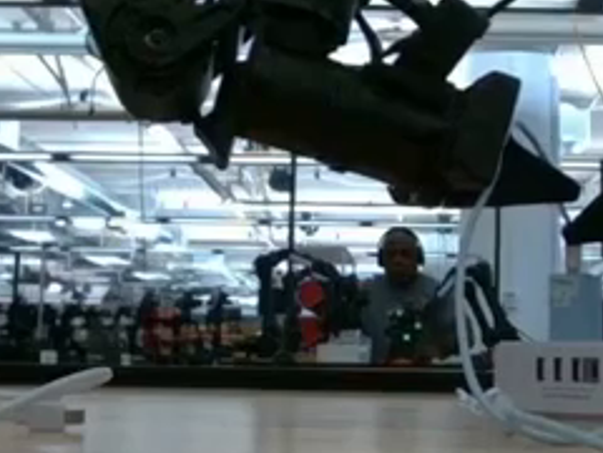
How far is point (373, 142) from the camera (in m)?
0.447
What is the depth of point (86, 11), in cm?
41.0
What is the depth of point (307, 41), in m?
0.472
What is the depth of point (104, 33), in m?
0.411
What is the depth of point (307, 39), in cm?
46.9
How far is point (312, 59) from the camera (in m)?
0.445
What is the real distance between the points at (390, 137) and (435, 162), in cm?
4.9
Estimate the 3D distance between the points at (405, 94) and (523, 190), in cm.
8.6
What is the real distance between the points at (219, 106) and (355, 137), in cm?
7.5
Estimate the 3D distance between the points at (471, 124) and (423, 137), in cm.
6.6
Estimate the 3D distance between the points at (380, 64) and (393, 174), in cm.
6.1
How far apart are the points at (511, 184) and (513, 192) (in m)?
0.005
